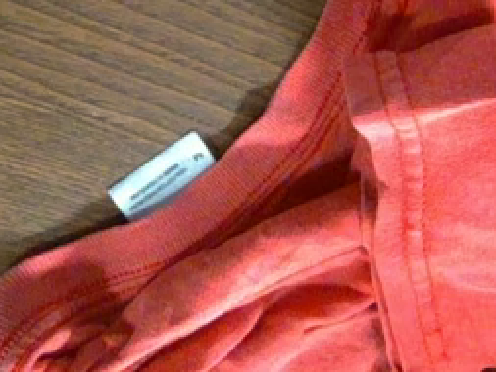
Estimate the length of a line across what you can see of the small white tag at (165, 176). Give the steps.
Actual span ≈ 3.4 cm
Opposite edges: (118, 210), (207, 146)
Apparent span = sqrt((207 - 118)^2 + (210 - 146)^2) = 110 px
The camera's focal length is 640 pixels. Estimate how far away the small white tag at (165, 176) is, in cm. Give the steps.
Depth = focal length * actual span / apparent span = 640 * 3.4 / 110 = 19.8 cm
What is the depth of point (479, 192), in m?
0.167
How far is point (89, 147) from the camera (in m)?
0.193
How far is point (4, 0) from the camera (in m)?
0.177
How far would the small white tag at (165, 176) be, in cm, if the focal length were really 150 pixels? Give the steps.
Depth = focal length * actual span / apparent span = 150 * 3.4 / 110 = 4.6 cm
